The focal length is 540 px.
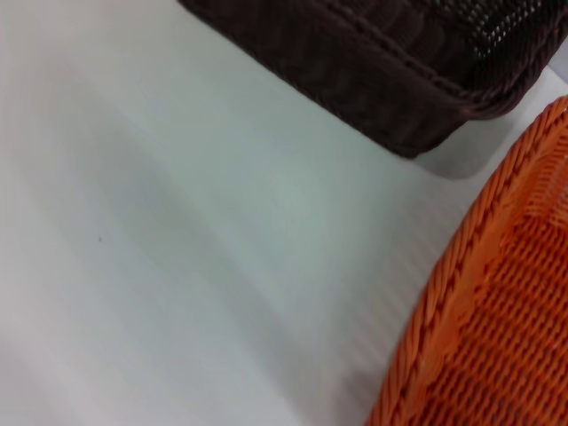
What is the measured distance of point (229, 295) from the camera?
12.98 inches

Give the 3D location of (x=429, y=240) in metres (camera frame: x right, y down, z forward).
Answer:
(0.097, 0.018, 0.377)

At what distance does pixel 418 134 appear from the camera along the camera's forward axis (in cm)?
37.0

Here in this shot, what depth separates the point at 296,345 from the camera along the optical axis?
12.80 inches

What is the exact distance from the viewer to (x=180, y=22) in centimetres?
41.6

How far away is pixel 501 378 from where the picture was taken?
0.341m

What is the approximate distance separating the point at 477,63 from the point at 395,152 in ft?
0.405

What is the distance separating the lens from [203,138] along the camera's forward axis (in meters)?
0.375

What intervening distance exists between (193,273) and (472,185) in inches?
8.62

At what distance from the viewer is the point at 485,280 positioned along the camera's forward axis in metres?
0.365

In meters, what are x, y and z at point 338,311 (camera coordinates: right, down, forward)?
(0.031, 0.061, 0.340)

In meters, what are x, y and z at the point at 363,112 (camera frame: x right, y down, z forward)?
(0.052, -0.072, 0.381)

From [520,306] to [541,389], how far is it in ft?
0.176

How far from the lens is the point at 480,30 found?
18.00 inches

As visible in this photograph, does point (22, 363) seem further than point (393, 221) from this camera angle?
No

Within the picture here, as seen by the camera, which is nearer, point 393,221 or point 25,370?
point 25,370

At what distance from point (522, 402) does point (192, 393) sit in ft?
0.664

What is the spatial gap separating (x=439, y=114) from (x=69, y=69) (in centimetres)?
25.2

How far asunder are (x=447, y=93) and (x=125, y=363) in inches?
9.32

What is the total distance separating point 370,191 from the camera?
1.262 ft
